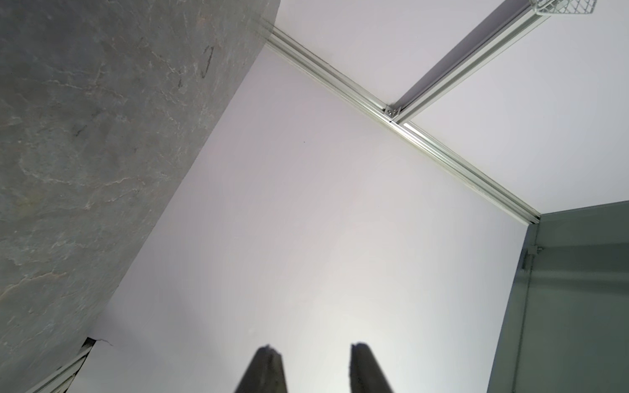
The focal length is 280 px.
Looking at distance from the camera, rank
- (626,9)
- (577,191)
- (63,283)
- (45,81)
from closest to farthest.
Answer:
(45,81), (63,283), (626,9), (577,191)

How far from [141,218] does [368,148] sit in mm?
564

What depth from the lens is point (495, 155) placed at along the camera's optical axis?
768 mm

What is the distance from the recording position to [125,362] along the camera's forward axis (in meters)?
0.512

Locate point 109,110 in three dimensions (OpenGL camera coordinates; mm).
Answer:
(-155, 61, -211)

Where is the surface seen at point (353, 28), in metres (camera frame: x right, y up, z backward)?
(0.085, 0.343, -0.627)

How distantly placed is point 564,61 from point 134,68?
2.144ft

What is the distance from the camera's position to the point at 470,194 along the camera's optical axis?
2.843 feet

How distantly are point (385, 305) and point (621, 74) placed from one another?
0.605 m

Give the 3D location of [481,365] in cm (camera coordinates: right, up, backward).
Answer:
(45.9, -43.4, -78.2)

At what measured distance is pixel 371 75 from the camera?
0.719 metres

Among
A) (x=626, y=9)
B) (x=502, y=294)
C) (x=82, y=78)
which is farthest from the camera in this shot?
(x=502, y=294)

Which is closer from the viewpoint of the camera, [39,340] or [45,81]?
[45,81]

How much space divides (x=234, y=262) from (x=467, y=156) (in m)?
0.682

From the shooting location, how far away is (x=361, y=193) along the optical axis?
74.6 cm

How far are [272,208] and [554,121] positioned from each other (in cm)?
63.0

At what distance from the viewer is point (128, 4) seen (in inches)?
7.01

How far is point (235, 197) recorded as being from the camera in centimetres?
62.6

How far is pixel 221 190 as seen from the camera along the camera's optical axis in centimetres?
61.6

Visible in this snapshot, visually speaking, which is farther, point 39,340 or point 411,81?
point 411,81

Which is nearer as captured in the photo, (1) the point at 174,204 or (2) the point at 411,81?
(1) the point at 174,204

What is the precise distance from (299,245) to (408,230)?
1.016 feet

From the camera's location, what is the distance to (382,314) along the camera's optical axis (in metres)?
0.711
